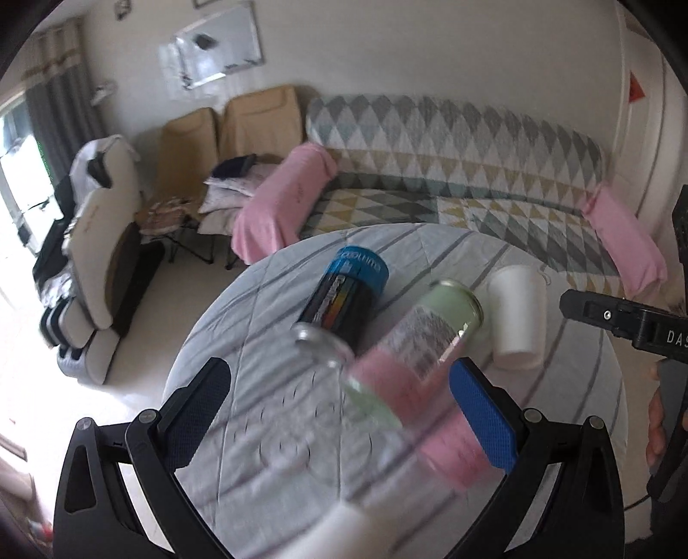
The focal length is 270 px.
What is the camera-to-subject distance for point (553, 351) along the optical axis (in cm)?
21.6

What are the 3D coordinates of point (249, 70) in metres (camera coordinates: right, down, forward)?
(-0.495, -1.188, 1.051)

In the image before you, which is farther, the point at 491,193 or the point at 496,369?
the point at 491,193

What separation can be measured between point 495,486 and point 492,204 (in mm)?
1161

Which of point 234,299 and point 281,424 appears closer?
point 281,424

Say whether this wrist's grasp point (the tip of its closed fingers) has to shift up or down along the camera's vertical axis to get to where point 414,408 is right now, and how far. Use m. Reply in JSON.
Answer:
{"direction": "down", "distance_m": 0.056}

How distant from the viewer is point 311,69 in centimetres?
101.9

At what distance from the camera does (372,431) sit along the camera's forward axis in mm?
204

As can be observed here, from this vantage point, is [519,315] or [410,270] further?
[410,270]

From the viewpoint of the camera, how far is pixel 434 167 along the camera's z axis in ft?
3.455

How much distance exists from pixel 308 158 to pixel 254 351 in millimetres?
966

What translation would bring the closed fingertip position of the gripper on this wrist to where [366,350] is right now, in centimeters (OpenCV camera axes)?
(2.8, 3.2, 12.9)

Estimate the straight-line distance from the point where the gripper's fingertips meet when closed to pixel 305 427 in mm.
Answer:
127

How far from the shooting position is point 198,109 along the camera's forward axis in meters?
1.256

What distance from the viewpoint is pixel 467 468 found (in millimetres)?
130

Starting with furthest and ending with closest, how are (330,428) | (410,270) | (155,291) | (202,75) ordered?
(155,291)
(202,75)
(410,270)
(330,428)

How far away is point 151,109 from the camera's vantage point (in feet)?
4.089

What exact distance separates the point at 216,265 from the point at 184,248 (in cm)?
41.1

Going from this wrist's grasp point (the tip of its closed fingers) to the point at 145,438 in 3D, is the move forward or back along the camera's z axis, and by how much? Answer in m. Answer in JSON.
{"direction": "back", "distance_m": 0.080}

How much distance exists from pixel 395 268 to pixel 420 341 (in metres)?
0.152

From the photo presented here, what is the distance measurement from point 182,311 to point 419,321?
1.447m

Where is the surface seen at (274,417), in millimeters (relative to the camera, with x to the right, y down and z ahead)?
(-59, 124, 219)

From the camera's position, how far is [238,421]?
0.217m

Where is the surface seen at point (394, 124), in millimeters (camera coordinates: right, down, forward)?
(248, -708, 1008)

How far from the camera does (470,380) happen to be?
0.289 ft

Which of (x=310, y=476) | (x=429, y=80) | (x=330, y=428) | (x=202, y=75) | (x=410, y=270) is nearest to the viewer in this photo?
(x=310, y=476)

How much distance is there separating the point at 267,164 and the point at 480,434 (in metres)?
1.423
